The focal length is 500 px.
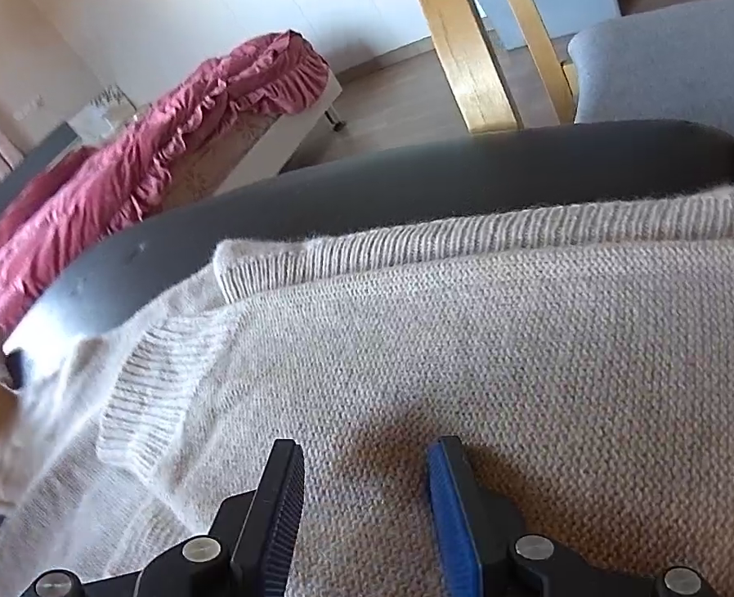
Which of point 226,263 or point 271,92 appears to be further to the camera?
point 271,92

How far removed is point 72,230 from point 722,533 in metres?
1.38

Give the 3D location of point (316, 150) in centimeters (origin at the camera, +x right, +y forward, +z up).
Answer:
(-21.1, 207.0, 62.9)

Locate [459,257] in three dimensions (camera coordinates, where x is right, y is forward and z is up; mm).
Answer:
(31, 165, 14)

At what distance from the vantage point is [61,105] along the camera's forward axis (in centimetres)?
302.4

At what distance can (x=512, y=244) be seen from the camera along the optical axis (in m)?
0.16

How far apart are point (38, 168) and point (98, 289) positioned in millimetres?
3054

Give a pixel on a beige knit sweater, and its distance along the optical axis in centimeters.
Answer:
(615, 369), 11.1 centimeters

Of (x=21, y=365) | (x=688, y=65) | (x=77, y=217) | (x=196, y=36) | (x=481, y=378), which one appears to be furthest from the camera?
(x=196, y=36)

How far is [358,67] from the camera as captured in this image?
103.46 inches

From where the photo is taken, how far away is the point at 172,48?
286.9 centimetres

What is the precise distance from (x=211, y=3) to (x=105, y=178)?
1934 mm

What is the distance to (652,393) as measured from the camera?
0.333 ft

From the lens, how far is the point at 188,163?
1.40 meters

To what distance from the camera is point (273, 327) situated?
0.20m

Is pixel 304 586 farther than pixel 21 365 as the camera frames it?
No

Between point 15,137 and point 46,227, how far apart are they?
225.0cm

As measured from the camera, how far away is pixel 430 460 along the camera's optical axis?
11.3 centimetres
